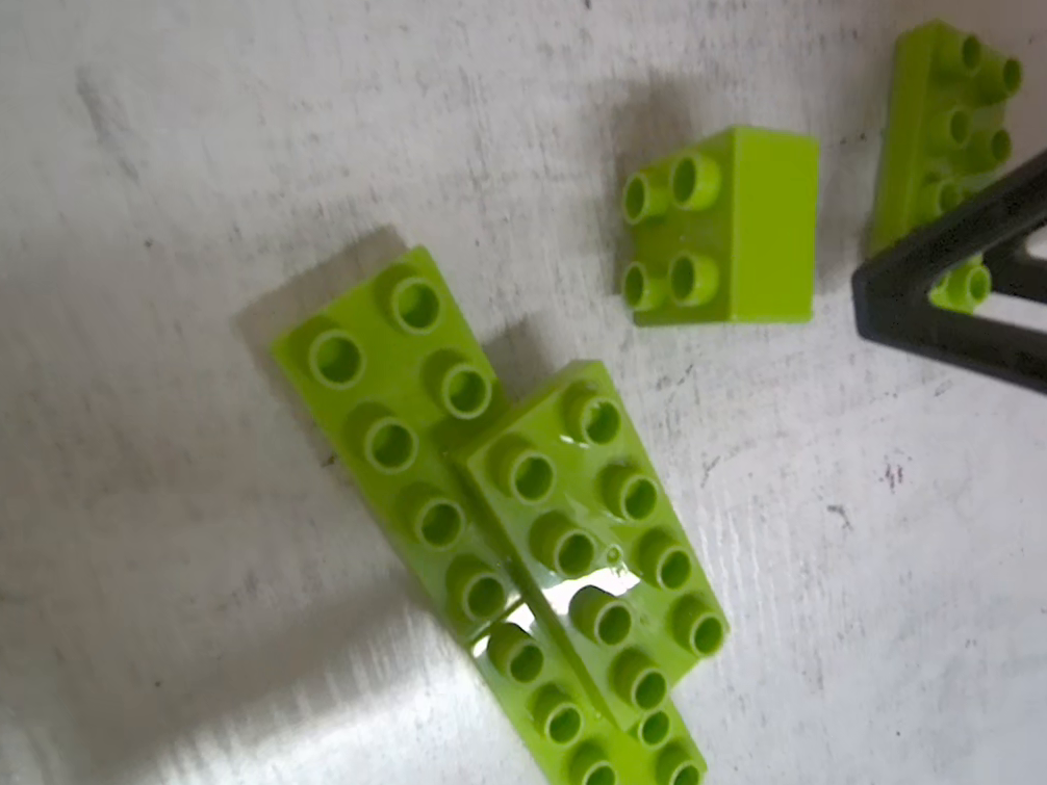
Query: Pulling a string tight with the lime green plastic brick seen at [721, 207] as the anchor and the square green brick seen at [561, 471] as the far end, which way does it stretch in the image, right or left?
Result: left
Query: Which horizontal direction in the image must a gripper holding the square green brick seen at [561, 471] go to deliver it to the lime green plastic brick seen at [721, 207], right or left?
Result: right
